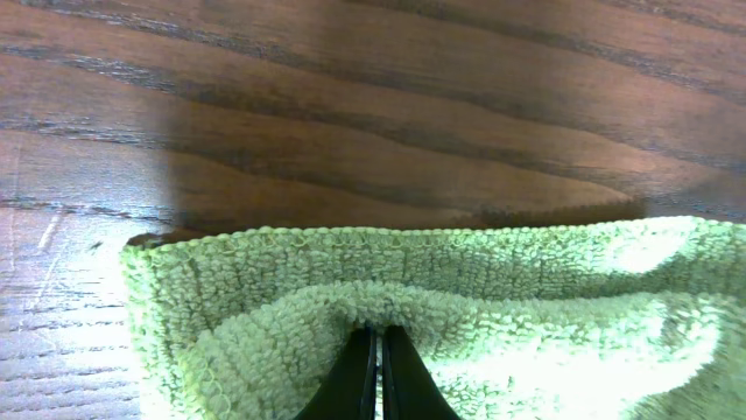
Is the fingertip distance to the cloth near (574,322) shorter than 4 cm? True or false? -> false
